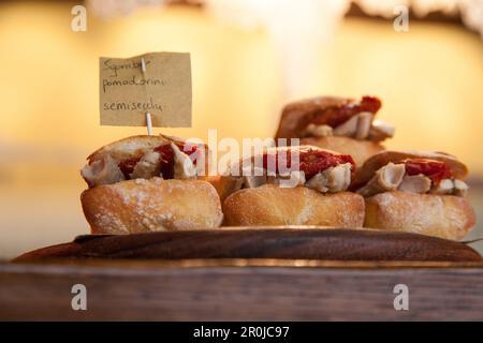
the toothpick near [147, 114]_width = 2 mm
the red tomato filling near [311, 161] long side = 53 mm
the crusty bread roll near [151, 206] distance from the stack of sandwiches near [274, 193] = 73 mm
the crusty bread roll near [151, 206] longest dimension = 76 mm
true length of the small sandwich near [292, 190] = 84 mm
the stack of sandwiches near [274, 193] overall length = 220 mm
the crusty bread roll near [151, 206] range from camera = 560 mm
